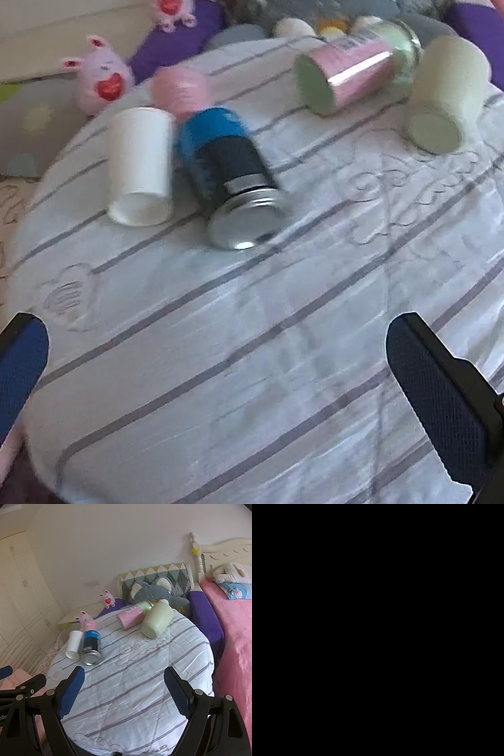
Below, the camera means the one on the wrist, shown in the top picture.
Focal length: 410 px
range to the white paper cup at (x=139, y=174) ... 32.2 cm
the white striped quilt at (x=290, y=360) depth estimate ... 24.8 cm
farther from viewpoint the pink cup at (x=181, y=91) vs the pale green cup at (x=446, y=95) ... The pink cup
the white paper cup at (x=139, y=174) physical width ... 5.6 cm
the pink-labelled green cup at (x=350, y=72) distance from lens ... 35.7 cm
est. length of the white paper cup at (x=139, y=174) ... 10.4 cm
